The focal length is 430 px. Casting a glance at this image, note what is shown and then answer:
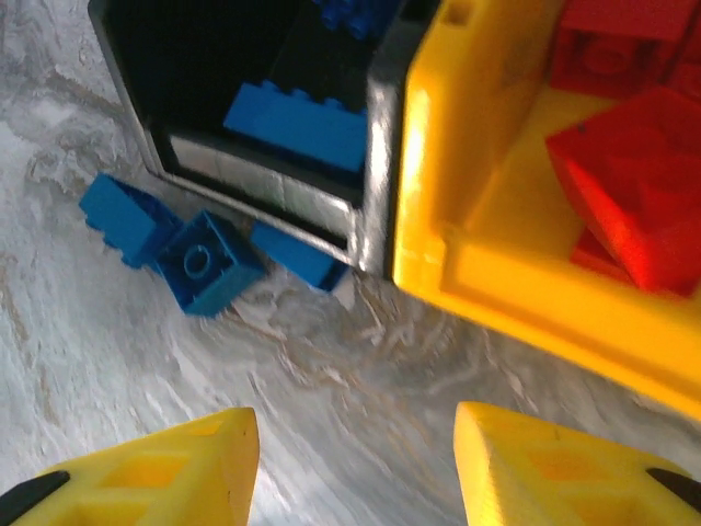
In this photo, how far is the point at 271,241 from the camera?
172 mm

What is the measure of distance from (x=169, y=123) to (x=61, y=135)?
143mm

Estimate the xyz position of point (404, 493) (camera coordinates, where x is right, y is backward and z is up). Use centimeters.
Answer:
(1.9, -14.9, -8.1)

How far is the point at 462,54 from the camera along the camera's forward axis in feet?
0.287

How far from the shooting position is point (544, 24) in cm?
12.6

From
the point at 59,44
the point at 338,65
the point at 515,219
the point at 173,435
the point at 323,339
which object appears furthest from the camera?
the point at 59,44

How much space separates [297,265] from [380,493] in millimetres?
88

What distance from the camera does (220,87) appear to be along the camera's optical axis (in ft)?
0.607

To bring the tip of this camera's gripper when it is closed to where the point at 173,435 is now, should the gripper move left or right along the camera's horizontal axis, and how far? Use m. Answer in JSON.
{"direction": "left", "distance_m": 0.033}

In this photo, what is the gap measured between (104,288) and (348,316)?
0.137 meters

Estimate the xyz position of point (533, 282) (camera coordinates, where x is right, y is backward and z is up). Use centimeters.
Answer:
(4.6, -10.7, -0.5)

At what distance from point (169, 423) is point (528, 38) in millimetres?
201

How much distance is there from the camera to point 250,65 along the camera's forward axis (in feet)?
0.637

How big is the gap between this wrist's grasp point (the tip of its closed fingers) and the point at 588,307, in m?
0.062

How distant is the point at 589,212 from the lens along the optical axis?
111mm

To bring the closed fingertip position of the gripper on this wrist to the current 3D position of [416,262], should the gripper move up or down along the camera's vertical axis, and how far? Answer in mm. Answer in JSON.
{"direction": "up", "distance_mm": 36}

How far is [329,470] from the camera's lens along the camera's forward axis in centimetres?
16.0

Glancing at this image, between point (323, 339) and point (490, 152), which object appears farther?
point (323, 339)

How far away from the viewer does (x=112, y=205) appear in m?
0.185

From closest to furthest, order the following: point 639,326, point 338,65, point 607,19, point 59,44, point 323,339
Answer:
point 639,326 → point 607,19 → point 323,339 → point 338,65 → point 59,44

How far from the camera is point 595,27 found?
0.405 ft

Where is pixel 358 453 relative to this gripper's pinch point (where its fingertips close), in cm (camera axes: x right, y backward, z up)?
(0.1, -6.4, -3.5)

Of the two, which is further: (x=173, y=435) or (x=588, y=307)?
(x=588, y=307)

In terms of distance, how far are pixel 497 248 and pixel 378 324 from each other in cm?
6.8

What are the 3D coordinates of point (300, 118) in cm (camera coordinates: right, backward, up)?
(-1.9, -15.5, 5.3)

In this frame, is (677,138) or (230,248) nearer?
(677,138)

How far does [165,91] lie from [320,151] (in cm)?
6.9
